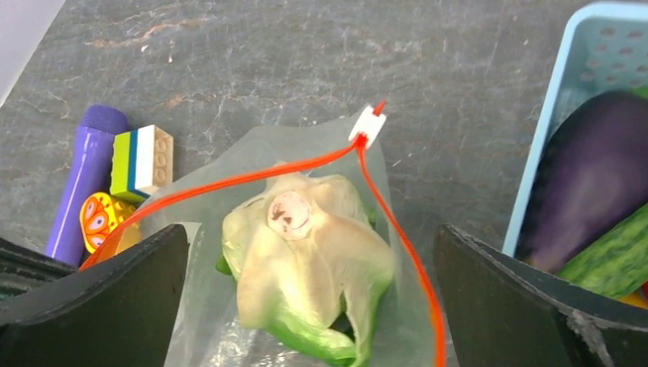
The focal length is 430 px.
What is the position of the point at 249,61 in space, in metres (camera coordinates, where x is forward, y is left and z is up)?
(0.443, 0.078, 0.127)

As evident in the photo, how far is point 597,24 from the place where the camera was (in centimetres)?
26.4

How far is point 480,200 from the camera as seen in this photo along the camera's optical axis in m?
0.331

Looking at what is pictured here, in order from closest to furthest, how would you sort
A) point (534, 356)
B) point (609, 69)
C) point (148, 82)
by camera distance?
1. point (534, 356)
2. point (609, 69)
3. point (148, 82)

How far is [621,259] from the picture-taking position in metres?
0.219

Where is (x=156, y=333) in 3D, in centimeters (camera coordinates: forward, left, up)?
(11.7, 4.6, -4.2)

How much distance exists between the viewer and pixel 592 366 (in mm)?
66

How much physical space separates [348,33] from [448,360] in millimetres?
300

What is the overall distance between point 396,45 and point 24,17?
54.3 cm

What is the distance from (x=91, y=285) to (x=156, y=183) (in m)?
0.331

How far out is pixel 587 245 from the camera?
24.4cm

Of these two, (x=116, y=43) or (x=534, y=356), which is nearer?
(x=534, y=356)

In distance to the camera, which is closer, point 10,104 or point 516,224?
point 516,224

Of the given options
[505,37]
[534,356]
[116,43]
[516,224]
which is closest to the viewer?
[534,356]

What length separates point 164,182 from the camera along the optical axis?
41.2 centimetres

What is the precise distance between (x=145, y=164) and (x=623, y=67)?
1.286 ft

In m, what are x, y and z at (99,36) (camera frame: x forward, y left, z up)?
(0.529, 0.282, 0.185)

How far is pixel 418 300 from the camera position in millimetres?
321

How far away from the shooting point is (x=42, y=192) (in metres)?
0.479

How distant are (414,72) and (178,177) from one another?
0.247 meters

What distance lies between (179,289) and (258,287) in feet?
0.211

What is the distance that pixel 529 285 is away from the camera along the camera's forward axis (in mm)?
91
